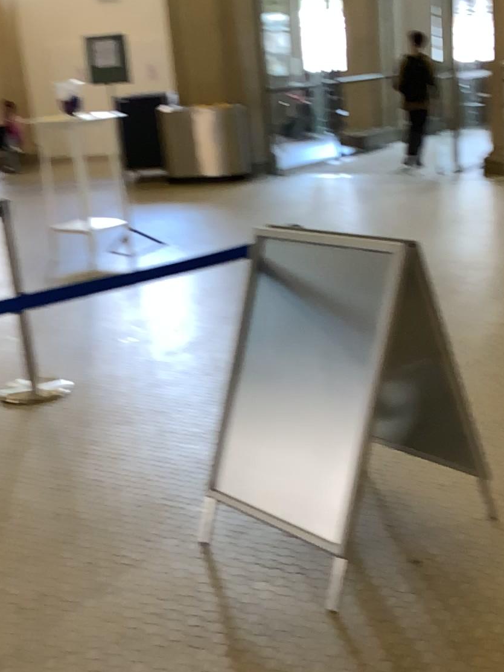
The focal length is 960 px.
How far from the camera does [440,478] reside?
343cm

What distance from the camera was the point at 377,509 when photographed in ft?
10.7

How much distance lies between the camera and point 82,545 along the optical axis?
3211mm

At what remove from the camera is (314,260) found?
2.86 meters

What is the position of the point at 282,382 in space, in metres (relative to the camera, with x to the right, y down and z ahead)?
(0.09, 0.14, 2.93)

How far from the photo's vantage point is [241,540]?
313cm

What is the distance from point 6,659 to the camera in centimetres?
262

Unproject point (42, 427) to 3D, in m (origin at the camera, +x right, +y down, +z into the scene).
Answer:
(-0.93, 0.41, 4.34)

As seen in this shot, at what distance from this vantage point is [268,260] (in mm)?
2988

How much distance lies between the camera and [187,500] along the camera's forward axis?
11.4ft

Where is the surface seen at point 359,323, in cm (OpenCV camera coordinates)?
(30, -3, 270)

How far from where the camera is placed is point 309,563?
2.95 metres
